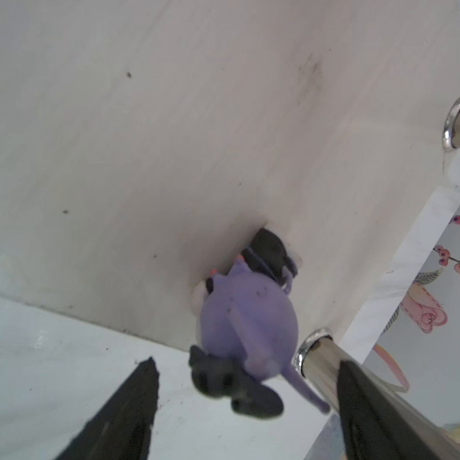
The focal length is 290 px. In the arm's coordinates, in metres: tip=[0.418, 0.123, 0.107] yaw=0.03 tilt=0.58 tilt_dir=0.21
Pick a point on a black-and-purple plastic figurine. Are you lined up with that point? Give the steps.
Black-and-purple plastic figurine: at (248, 325)
Where the gripper would land: (242, 376)
Gap right in the picture ≈ 0.001 m
Gap up in the picture ≈ 0.021 m
Picture right, in the arm's axes = (cos(yaw), sin(yaw)) = (cos(0.03), sin(0.03)) = (1.000, 0.030)
Picture up, in the arm's axes = (-sin(yaw), cos(yaw)) = (-0.030, 1.000)
Move = gap right × picture right + gap up × picture up = 0.001 × (1.000, 0.030) + 0.021 × (-0.030, 1.000) = (0.000, 0.021) m
Target = tip + move = (0.418, 0.123) + (0.000, 0.021) = (0.418, 0.144) m
Distance to move = √(0.000² + 0.021²) = 0.021 m
Lined up (within 0.02 m)? 0.021 ≥ 0.02, so no
